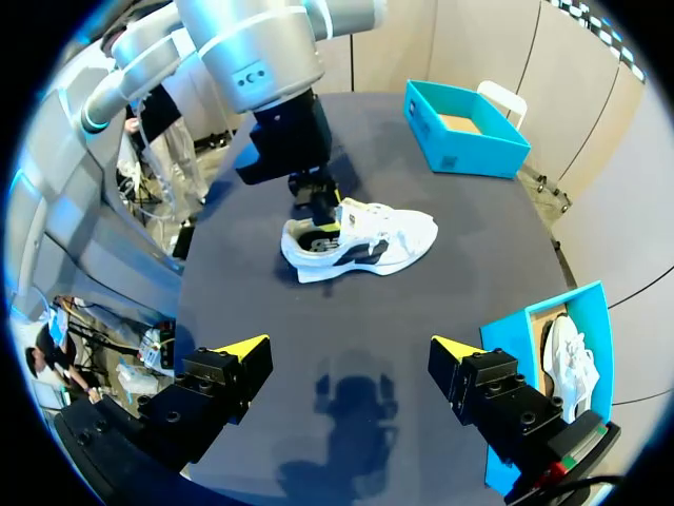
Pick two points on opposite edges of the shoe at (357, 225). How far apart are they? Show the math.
Physical size ≈ 12.1 cm
Endpoints: (355, 200), (362, 269)
Size in the image = √((362 - 355)² + (269 - 200)²) = 69 px
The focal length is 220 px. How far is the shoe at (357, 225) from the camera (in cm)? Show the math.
Distance = focal length · physical size / size in the image = 220 · 12.1 / 69 = 38.6 cm
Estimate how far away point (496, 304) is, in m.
0.381
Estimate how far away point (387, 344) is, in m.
0.361
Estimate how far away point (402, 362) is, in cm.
34.7
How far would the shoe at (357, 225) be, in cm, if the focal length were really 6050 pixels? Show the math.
Distance = focal length · physical size / size in the image = 6050 · 12.1 / 69 = 1060.9 cm
